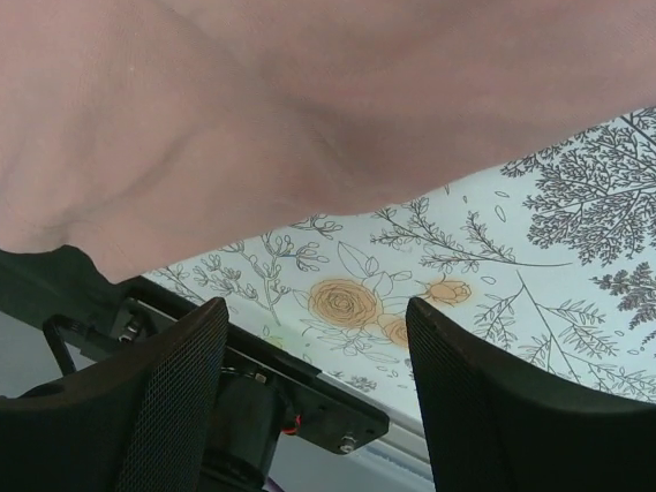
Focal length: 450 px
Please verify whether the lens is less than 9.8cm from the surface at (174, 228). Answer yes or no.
no
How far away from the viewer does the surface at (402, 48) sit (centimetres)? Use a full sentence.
Relative to the camera, the surface at (402, 48) sits at a depth of 15.4cm.
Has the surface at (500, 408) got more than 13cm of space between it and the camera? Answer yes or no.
no
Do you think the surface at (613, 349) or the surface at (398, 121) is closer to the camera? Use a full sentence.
Of the surface at (613, 349) and the surface at (398, 121), the one in front from the camera's view is the surface at (398, 121).
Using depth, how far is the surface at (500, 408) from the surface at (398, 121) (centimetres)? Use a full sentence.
A straight line from the surface at (500, 408) to the surface at (398, 121) would be 12.3cm long.
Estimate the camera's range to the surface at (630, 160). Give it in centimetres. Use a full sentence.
The camera sees the surface at (630, 160) at a depth of 16.4cm.
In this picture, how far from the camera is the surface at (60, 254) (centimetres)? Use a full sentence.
From the lens, the surface at (60, 254) is about 26.7cm away.
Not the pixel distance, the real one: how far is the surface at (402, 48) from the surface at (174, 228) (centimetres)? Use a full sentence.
The actual distance between the surface at (402, 48) and the surface at (174, 228) is close to 14.4cm.
